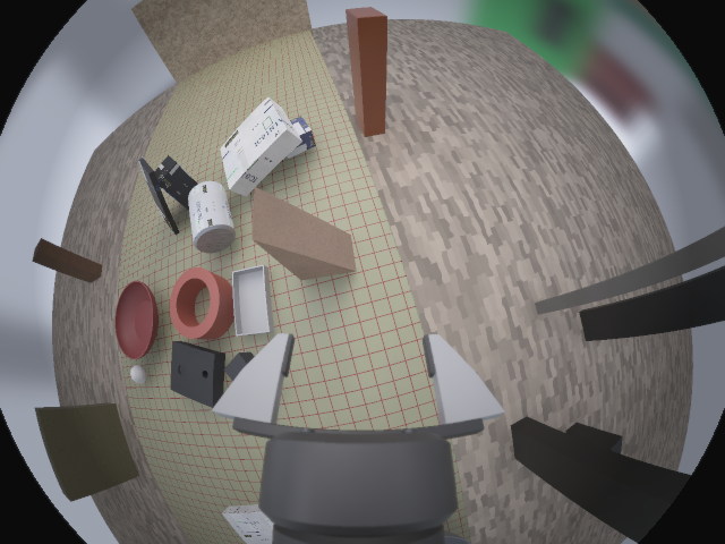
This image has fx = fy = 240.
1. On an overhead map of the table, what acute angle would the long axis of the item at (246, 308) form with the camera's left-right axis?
~80°
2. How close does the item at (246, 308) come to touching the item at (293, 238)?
~5 centimeters
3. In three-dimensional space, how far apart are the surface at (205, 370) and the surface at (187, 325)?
~7 centimeters
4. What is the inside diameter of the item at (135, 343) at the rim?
~15 centimeters
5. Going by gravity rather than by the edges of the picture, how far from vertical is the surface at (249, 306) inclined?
~90°
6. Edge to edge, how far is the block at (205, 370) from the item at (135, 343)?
~5 centimeters
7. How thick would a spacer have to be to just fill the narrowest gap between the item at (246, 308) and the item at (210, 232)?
~5 centimeters
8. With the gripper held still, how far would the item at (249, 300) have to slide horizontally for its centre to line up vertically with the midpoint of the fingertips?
~18 centimeters
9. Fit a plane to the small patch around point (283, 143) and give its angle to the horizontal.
~89°
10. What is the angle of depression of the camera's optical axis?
~75°
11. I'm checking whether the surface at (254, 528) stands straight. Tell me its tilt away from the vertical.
~90°
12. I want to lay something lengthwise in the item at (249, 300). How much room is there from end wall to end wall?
~10 centimeters
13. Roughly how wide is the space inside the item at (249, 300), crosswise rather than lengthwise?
~5 centimeters
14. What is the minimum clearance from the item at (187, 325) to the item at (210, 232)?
~3 centimeters
